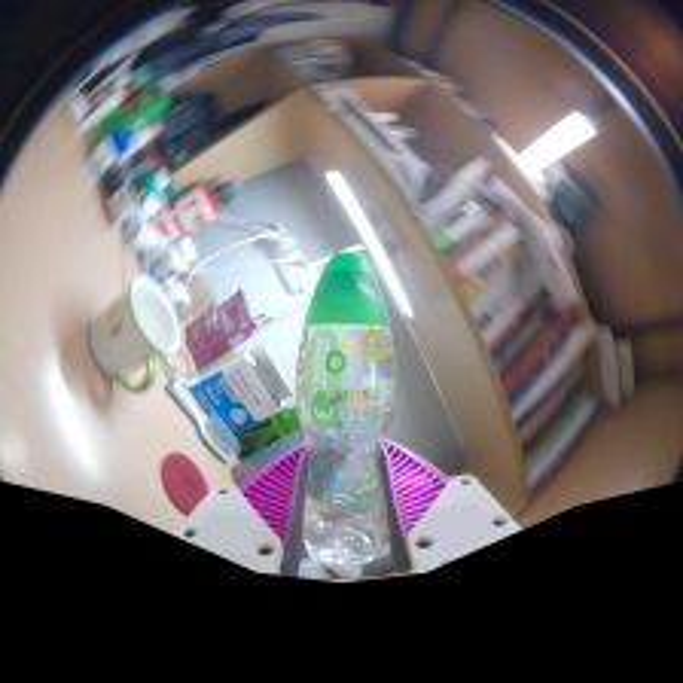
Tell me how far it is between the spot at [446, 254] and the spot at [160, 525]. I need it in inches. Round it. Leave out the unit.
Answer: 22
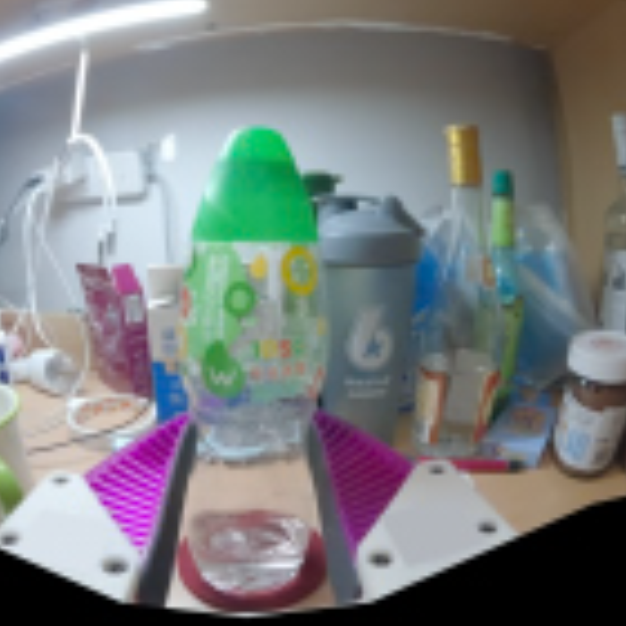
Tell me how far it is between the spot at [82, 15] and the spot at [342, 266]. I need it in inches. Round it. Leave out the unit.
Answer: 13
